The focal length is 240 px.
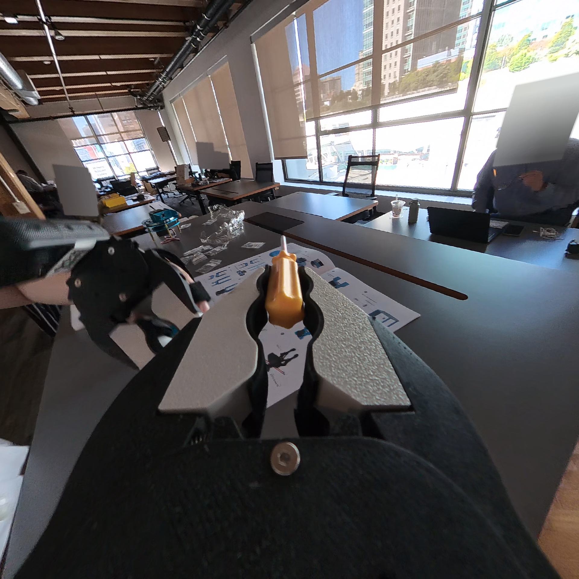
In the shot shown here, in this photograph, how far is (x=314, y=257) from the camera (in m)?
0.55

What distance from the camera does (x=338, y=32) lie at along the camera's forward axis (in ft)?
10.83

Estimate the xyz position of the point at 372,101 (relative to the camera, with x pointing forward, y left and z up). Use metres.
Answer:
(3.391, -1.164, 2.621)

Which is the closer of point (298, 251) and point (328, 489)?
point (328, 489)

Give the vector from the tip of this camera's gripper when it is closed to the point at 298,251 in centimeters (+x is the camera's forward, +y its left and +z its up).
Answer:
(46.1, -2.5, 8.3)

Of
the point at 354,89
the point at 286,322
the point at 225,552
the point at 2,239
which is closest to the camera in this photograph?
the point at 225,552

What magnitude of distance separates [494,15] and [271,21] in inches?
124.11

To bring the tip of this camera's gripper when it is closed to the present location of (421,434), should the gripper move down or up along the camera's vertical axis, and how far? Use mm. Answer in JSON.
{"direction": "down", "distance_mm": 48}

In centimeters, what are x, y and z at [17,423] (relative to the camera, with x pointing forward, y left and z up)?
(164.4, 184.4, -90.9)

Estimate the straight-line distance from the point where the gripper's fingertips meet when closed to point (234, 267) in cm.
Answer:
47.9

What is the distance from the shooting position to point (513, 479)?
20.1cm

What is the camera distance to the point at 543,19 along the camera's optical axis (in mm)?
2047

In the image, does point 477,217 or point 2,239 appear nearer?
point 2,239

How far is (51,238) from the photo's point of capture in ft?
0.52

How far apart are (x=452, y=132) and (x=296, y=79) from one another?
2.72m

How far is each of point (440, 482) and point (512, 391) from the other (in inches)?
12.06

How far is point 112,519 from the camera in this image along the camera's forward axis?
0.04 m

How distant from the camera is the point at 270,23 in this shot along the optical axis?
3.84m

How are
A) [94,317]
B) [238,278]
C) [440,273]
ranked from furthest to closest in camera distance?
[238,278]
[440,273]
[94,317]

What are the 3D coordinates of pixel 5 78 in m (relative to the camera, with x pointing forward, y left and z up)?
(3.912, 4.577, 3.402)

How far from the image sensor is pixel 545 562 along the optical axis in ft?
0.13

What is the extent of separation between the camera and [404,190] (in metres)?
3.57

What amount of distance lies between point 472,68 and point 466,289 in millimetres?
3444

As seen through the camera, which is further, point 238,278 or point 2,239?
point 238,278

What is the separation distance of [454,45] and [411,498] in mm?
3959

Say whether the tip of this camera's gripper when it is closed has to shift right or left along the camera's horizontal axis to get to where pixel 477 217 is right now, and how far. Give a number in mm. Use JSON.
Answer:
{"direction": "right", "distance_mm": 980}

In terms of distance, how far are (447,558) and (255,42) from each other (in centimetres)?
614.3
